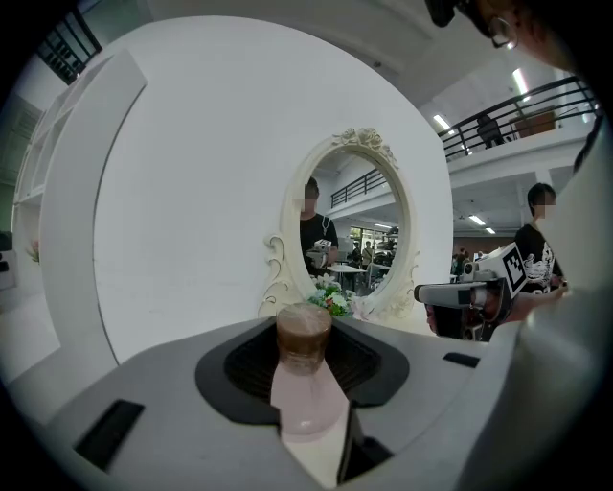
1. between the surface at [410, 135] and the surface at [248, 193] which is further from camera
A. the surface at [410, 135] B. the surface at [248, 193]
A
2. At what distance from the camera does the surface at [241, 268] appear?
A. 411 mm B. 239 mm
A
3. Less than 200 mm between the lens and the surface at [304, 184]?
A. Yes B. No
B
4. distance from camera to the surface at [306, 181]?
A. 403 mm B. 764 mm
A
5. The surface at [281, 141] is how far from the camera?
A. 409 mm B. 218 mm C. 62 mm D. 117 mm
A
6. How far is the surface at [281, 141] away from the surface at [304, 184]?
A. 334 mm B. 179 mm
B
